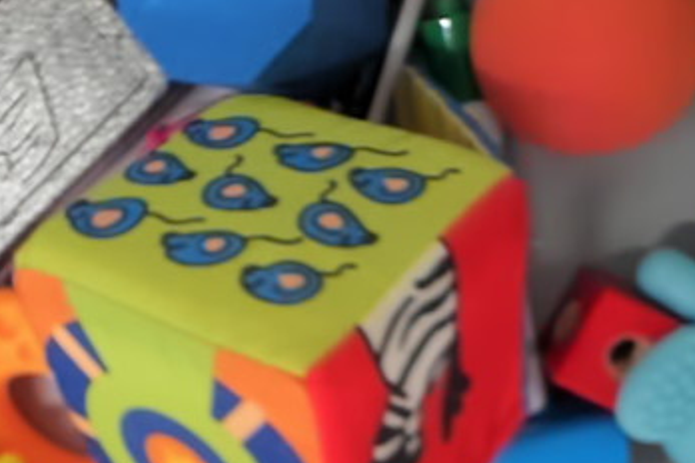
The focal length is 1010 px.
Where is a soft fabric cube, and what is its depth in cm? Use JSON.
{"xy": [278, 312], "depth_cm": 17.9}
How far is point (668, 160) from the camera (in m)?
0.30
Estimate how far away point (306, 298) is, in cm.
18.1
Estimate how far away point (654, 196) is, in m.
0.30
